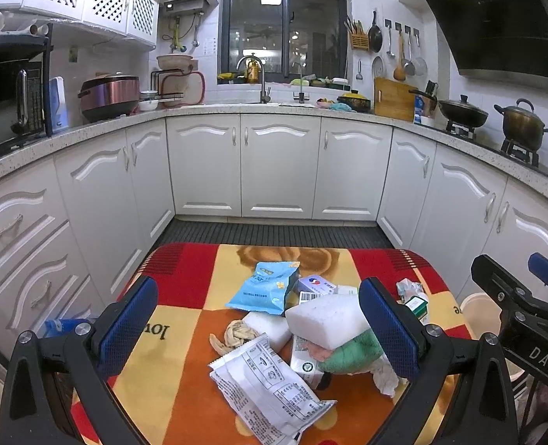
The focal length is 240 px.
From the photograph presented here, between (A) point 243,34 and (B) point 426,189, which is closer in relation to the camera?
(B) point 426,189

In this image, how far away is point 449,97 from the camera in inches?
47.97

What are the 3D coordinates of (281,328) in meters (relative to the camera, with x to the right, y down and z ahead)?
(0.011, 0.128, 0.272)

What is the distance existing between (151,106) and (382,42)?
171.7 cm

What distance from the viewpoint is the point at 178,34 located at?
1343mm

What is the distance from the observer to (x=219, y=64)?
1553 millimetres

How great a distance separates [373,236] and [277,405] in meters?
1.476

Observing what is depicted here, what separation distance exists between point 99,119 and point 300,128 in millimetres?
1092

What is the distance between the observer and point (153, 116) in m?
1.036

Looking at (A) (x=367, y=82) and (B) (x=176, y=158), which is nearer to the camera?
(B) (x=176, y=158)

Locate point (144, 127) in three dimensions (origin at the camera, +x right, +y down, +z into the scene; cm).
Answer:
(-63.0, -46.4, 98.1)

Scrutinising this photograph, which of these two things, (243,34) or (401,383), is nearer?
(401,383)

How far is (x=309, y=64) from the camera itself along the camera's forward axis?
65.88 inches

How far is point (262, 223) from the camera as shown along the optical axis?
1.575 metres

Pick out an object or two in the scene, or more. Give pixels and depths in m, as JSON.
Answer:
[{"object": "green cloth", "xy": [355, 355], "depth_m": 0.192}, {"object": "bench", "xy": [184, 384], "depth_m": 0.216}]

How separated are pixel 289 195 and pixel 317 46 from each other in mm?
1335

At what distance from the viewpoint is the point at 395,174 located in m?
1.285

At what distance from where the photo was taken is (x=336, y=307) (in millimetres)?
192
